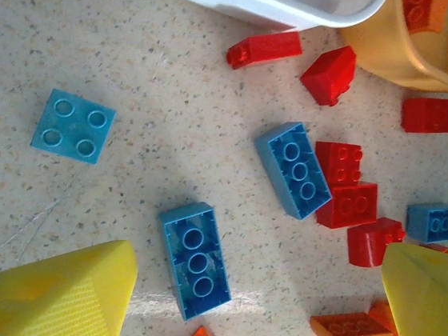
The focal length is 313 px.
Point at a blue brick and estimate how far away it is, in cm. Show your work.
Pixel: (195, 259)
Edges: (184, 205), (206, 312)
Apparent size = √((206 - 184)² + (312 - 205)²) = 109 px
Real size ≈ 6.8 cm
Distance = focal length · real size / apparent size = 313 · 6.8 / 109 = 19.5 cm
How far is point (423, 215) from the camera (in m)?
0.289
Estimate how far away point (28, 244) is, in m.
0.169
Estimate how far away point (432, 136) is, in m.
0.319
